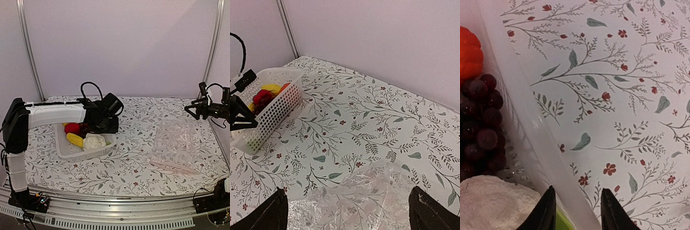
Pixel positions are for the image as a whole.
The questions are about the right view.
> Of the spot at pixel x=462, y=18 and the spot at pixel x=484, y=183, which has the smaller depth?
The spot at pixel x=484, y=183, I think.
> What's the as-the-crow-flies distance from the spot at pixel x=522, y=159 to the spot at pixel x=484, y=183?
approx 6.5 cm
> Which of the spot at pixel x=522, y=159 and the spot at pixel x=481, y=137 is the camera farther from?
the spot at pixel x=522, y=159
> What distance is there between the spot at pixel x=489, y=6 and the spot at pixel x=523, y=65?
Roughly 14.3 cm in a straight line.
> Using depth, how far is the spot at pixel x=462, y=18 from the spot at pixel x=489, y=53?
They're about 11.1 cm apart.
